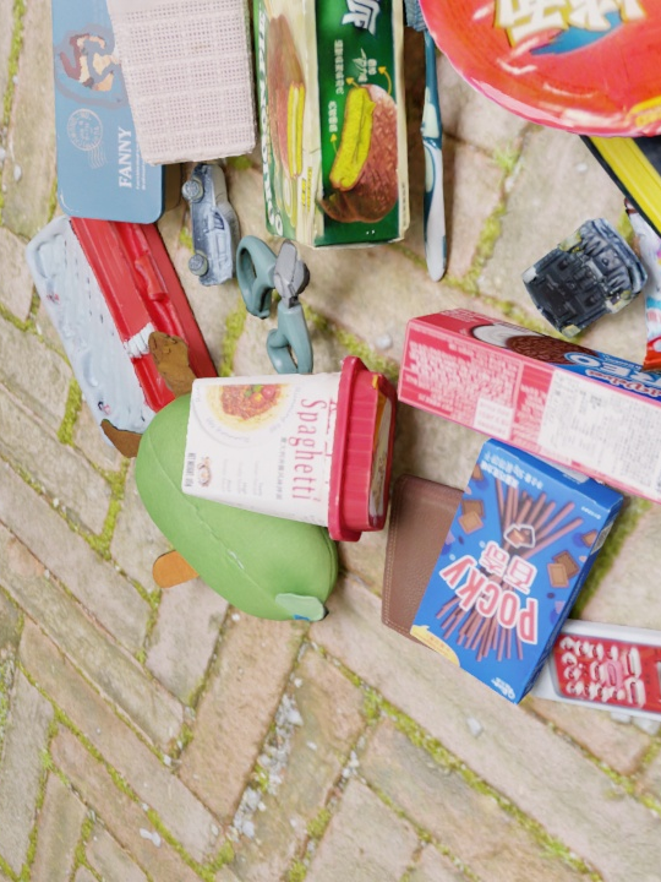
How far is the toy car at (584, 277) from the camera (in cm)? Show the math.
Opposite edges: (542, 315), (628, 245)
Actual size ≈ 6.1 cm
Apparent size = sqrt((628 - 542)^2 + (315 - 245)^2) = 111 px
Focal length ≈ 1120 px
Depth = focal length * actual size / apparent size = 1120 * 6.1 / 111 = 61.5 cm
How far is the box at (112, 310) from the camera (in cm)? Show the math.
Opposite edges: (56, 215), (146, 427)
Actual size ≈ 19.4 cm
Apparent size = sqrt((146 - 56)^2 + (427 - 215)^2) = 230 px
Depth = focal length * actual size / apparent size = 1120 * 19.4 / 230 = 94.5 cm
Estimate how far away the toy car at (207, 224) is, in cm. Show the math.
Opposite edges: (206, 162), (217, 284)
Actual size ≈ 9.1 cm
Apparent size = sqrt((217 - 206)^2 + (284 - 162)^2) = 122 px
Depth = focal length * actual size / apparent size = 1120 * 9.1 / 122 = 83.5 cm
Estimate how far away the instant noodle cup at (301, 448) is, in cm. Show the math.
Opposite edges: (184, 445), (393, 445)
Actual size ≈ 13.8 cm
Apparent size = 393 - 184 = 209 px
Depth = focal length * actual size / apparent size = 1120 * 13.8 / 209 = 74.0 cm
